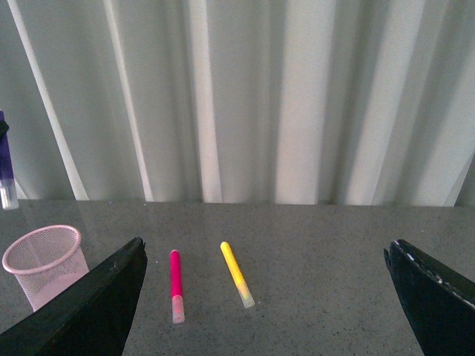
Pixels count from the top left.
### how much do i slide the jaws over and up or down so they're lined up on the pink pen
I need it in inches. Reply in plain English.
The end effector points straight at the pink pen after shifting 4.2 inches to the left and 11.2 inches down.

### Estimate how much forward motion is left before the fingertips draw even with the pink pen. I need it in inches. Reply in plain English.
The approach depth from the fingertips to the pink pen is about 10.2 inches.

